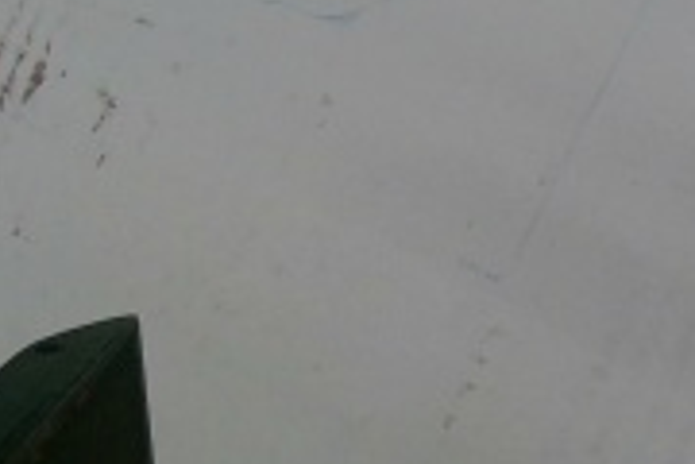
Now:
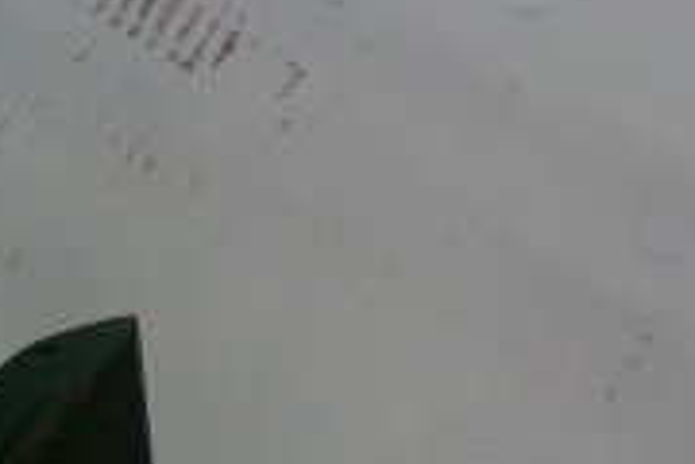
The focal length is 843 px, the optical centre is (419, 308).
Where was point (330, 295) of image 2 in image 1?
[162, 339]
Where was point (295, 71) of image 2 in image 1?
[107, 101]
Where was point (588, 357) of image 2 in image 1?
[424, 384]
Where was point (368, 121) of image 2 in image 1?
[185, 149]
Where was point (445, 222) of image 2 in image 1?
[271, 252]
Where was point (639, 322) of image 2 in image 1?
[471, 344]
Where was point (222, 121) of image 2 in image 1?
[38, 161]
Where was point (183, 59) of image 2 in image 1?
out of view
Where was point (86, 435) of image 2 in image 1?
on the gripper
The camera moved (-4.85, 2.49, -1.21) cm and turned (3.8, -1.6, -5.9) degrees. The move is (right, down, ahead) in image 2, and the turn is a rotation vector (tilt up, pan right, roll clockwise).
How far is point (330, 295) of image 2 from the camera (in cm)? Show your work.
In image 1: (162, 339)
Lens distortion: small
Corrected for the turn = (162, 339) rotated by (-3.8, 1.6, 5.9) degrees = (182, 369)
Parallax in x = 182 - 330 = -148 px
Pixels from centre = 182 - 419 = -237 px
Depth = (focal length · move right - pixels from centre · move ahead) / parallax = (843 · (-4.85) - (-237) · (-1.21)) / (-148) = (-4088.55 - 286.77) / (-148) = -4375.32 / (-148) = 29.6 cm
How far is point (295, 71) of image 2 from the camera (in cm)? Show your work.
In image 1: (107, 101)
Lens distortion: small
Corrected for the turn = (107, 101) rotated by (-3.8, 1.6, 5.9) degrees = (157, 132)
Parallax in x = 157 - 295 = -138 px
Pixels from centre = 157 - 419 = -262 px
Depth = (focal length · move right - pixels from centre · move ahead) / parallax = (843 · (-4.85) - (-262) · (-1.21)) / (-138) = (-4088.55 - 317.02) / (-138) = -4405.57 / (-138) = 31.9 cm
